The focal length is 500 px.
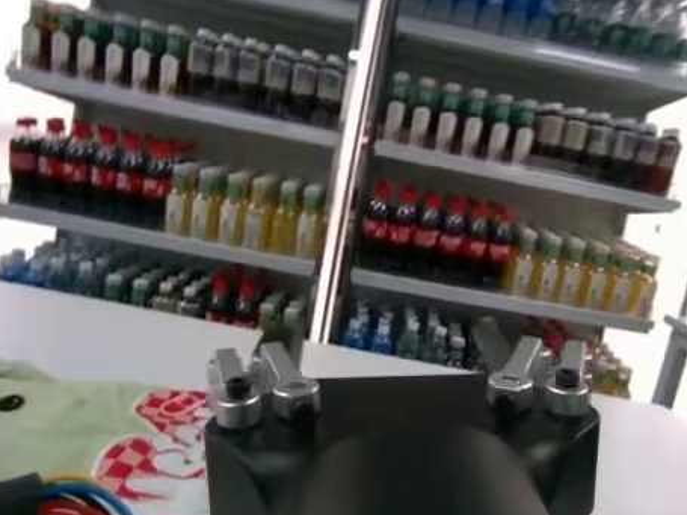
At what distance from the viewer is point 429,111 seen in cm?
136.1

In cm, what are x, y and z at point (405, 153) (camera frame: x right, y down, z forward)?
(17.2, -28.3, 135.4)

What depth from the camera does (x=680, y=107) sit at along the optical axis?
169.5cm

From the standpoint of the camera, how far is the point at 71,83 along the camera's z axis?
1401 mm

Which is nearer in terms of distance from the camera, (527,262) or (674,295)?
(527,262)

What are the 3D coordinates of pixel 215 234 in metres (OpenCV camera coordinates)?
(-0.349, -0.062, 1.438)

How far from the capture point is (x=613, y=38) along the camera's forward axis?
131.8cm

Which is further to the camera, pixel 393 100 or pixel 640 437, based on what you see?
pixel 393 100

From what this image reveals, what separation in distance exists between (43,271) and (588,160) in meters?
1.56

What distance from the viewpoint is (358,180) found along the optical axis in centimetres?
128.2

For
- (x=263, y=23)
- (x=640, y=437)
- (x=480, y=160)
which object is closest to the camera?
(x=640, y=437)

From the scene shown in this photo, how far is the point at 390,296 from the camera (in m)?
1.62

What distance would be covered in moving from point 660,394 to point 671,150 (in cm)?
67.3

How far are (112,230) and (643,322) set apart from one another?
1.49 meters

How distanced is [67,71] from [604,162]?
150.9 cm

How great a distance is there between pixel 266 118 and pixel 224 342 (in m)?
0.94

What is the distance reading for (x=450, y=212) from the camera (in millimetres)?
1383

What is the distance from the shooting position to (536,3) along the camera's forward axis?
132.1 centimetres

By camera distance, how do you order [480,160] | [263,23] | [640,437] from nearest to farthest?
[640,437]
[480,160]
[263,23]

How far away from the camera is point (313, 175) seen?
1.72 m

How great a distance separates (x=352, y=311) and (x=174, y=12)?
1099 millimetres

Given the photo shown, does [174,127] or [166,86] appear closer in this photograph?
[166,86]

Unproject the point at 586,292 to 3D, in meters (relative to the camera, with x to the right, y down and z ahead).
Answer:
(0.695, 0.100, 1.357)
